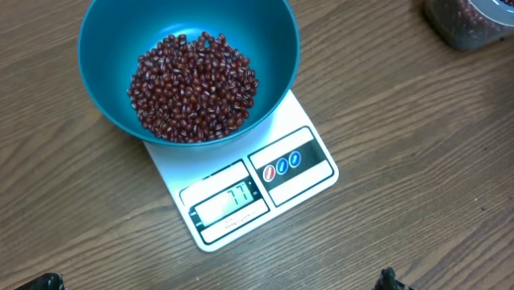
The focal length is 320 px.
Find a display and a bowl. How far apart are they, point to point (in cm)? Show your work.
Display: at (233, 198), depth ≈ 29.9 cm
Bowl: at (126, 26), depth ≈ 28.3 cm
Offset across the image ≈ 18.1 cm
Depth offset = 29.9 − 28.3 = 1.6 cm
Distance = √(offset across the image² + depth offset²) = √(18.1² + 1.6²) = 18.2 cm
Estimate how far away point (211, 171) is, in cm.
30.2
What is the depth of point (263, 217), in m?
0.30
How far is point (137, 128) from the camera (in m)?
0.28
